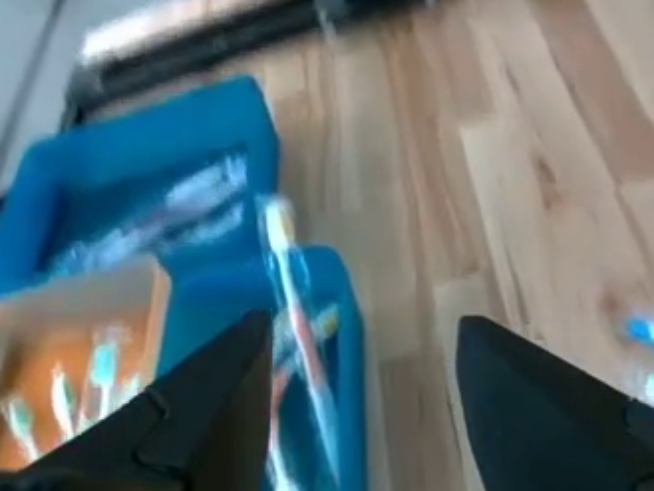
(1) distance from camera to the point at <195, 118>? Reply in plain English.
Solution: The image puts the point at <195, 118> at a depth of 59.9 cm.
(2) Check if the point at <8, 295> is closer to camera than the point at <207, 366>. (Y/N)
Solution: N
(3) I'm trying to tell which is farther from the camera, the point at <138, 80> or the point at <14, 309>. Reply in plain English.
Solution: Checking the point at <138, 80> against the point at <14, 309>, the farther from the camera turns out to be the point at <138, 80>.
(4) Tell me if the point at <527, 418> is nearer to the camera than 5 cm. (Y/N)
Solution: N
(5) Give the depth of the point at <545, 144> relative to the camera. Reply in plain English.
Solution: The estimated depth of the point at <545, 144> from the camera is 48.8 cm.
